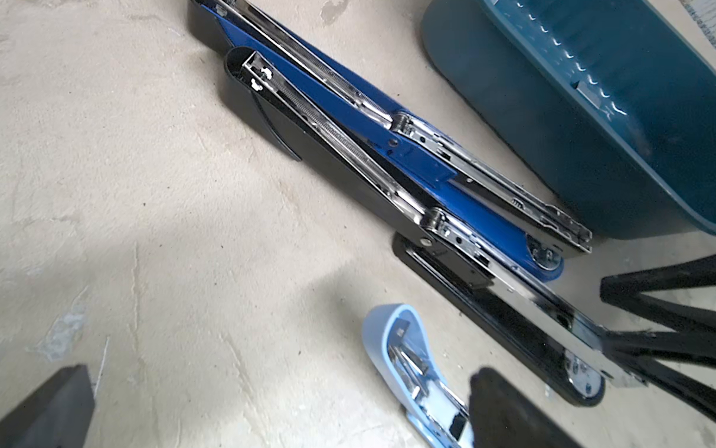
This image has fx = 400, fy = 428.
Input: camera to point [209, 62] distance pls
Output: 21.6 centimeters
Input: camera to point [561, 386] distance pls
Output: 27.3 centimeters
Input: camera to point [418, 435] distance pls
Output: 22.7 centimeters
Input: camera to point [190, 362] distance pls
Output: 17.8 centimeters
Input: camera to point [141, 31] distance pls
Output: 19.8 centimeters
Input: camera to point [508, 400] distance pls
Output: 9.6 centimeters
